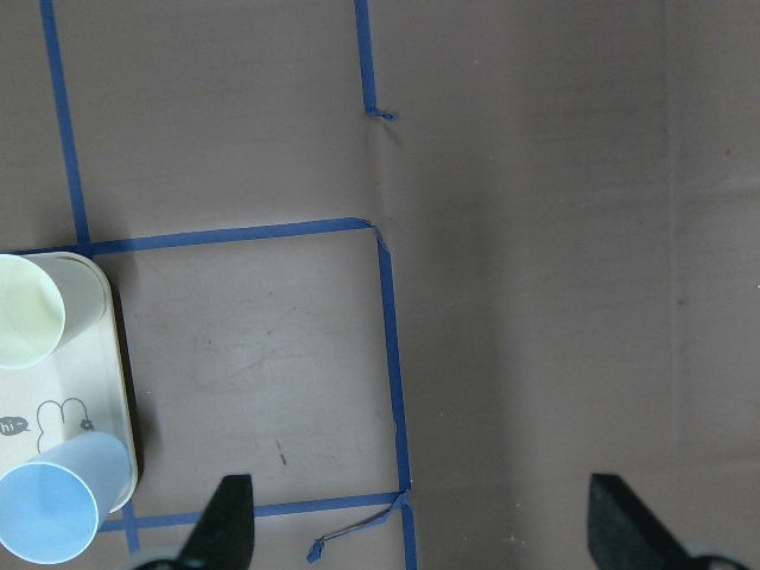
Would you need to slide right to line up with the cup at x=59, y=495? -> No.
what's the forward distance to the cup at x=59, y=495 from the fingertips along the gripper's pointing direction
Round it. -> 27 cm or so.
